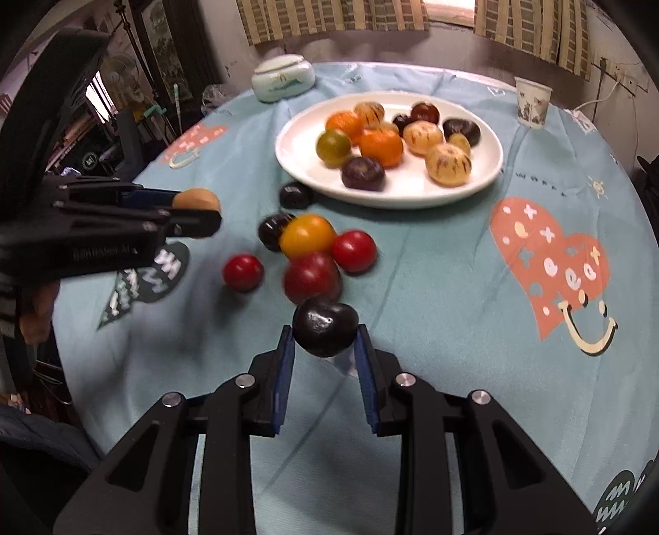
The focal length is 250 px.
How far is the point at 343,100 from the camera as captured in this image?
312 mm

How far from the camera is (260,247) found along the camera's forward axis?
0.222m

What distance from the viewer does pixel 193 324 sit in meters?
0.190

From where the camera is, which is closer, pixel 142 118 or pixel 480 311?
pixel 480 311

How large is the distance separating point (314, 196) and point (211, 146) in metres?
0.261

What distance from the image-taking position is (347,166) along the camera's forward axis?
21.8cm

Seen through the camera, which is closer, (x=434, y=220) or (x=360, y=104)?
(x=434, y=220)

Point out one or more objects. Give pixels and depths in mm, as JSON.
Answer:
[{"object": "dark plum", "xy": [325, 327], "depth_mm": 111}]

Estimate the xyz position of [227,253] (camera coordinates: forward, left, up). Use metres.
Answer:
(0.226, 0.094, 0.015)

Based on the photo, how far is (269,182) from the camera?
26.8 centimetres

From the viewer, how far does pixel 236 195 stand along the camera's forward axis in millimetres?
273

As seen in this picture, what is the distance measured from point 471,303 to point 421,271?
0.045 meters

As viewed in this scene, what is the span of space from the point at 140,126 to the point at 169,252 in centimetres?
308.1

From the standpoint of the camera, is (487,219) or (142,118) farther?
(142,118)

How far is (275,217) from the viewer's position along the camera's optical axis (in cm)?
20.5

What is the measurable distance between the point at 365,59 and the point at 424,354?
4.030ft

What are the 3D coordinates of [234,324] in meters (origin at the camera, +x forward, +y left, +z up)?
(0.185, 0.071, -0.043)

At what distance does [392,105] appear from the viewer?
305 millimetres
